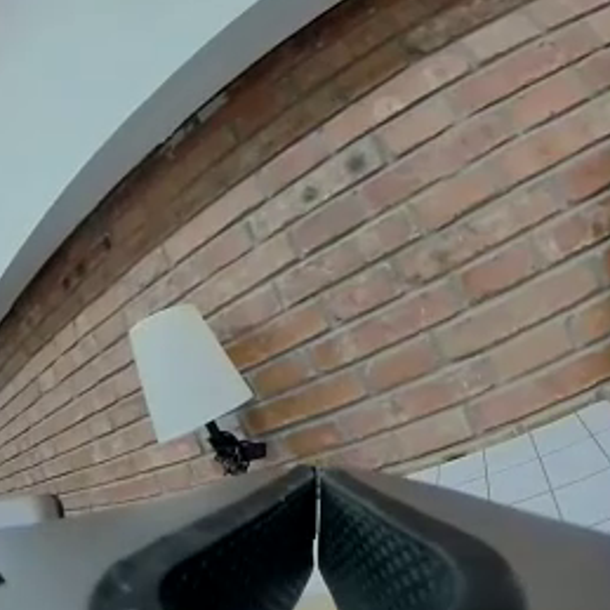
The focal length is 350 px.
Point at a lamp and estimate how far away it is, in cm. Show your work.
Position in the image: (189, 380)
Opposite edges: (147, 409), (241, 378)
Apparent size = √((241 - 147)² + (409 - 378)²) = 99 px
Physical size ≈ 14.5 cm
Depth = focal length · physical size / apparent size = 350 · 14.5 / 99 = 51.3 cm
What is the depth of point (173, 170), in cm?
63.4
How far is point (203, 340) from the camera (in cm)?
51.2
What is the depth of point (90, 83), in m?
0.505
